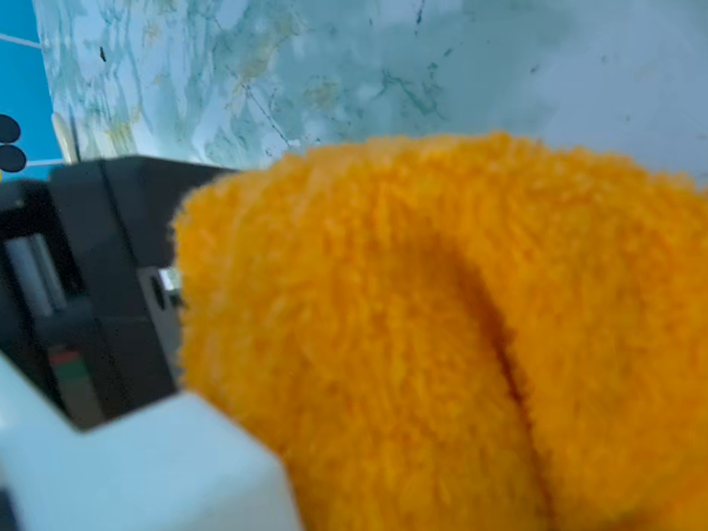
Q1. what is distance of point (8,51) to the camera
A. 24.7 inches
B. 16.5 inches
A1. A

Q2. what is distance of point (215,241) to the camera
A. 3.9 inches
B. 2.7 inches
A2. B

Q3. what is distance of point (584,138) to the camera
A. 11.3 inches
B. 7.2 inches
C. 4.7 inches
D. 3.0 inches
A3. C

